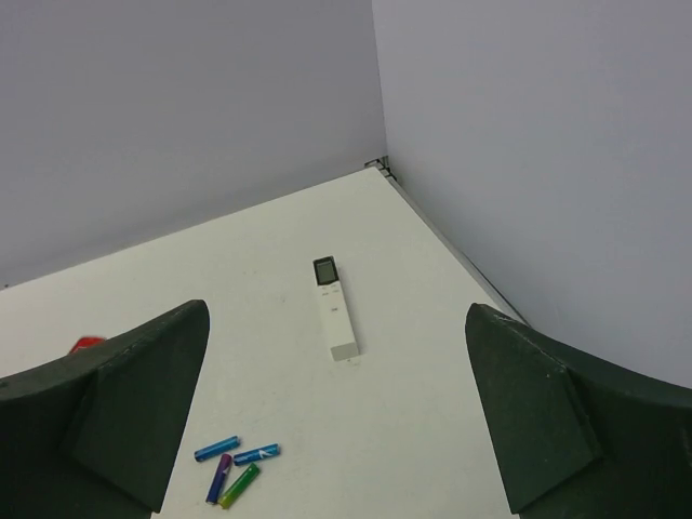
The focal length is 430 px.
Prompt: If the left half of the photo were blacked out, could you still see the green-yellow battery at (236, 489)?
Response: no

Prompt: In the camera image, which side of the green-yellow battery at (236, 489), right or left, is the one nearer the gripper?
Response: right

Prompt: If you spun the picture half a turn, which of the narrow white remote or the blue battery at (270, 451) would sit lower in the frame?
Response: the narrow white remote

